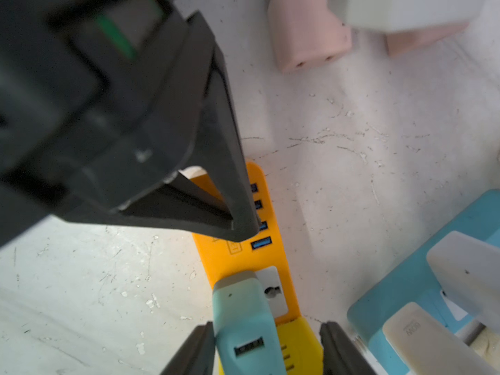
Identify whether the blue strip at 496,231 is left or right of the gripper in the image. Right
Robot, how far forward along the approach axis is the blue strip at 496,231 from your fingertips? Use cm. Approx. 7.8 cm
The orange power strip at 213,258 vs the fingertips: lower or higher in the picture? Higher
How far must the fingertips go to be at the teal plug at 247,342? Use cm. Approx. 1.0 cm
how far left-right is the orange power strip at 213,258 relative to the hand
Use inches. Left: 1.2 in
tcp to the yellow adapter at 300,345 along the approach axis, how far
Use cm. Approx. 2.1 cm
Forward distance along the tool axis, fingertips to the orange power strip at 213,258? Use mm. Approx. 45 mm
